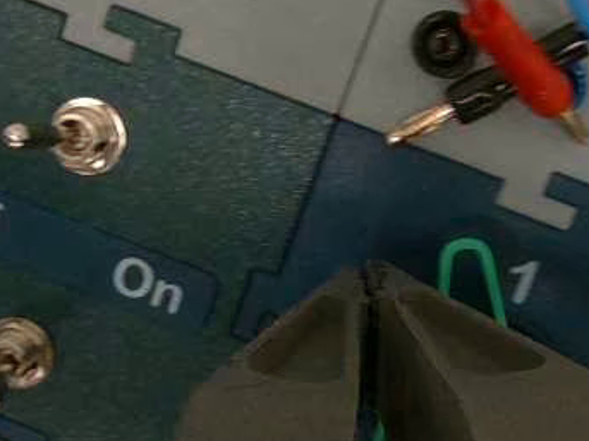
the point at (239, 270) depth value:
6.4 in.
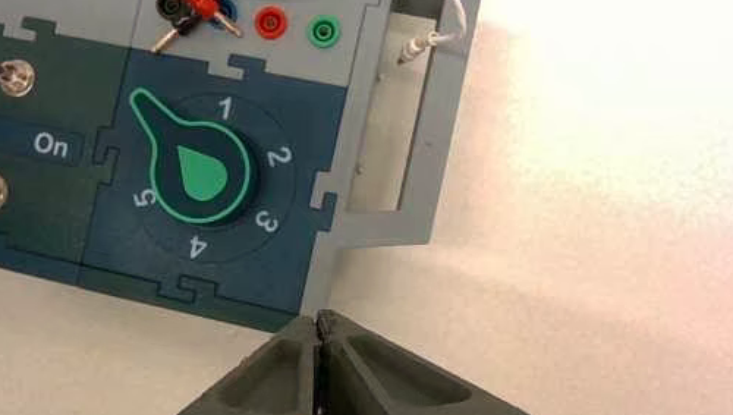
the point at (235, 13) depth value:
10.7 in.
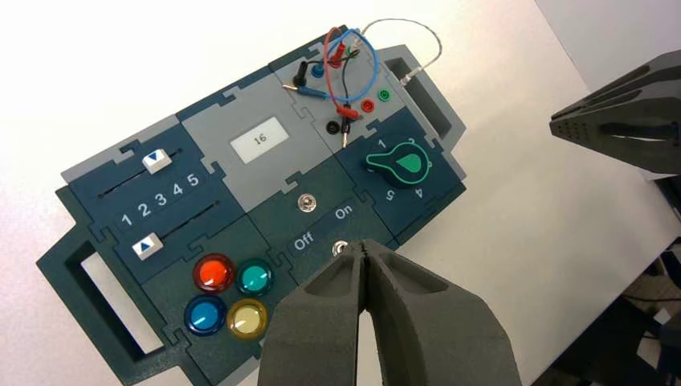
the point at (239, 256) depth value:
11.8 in.
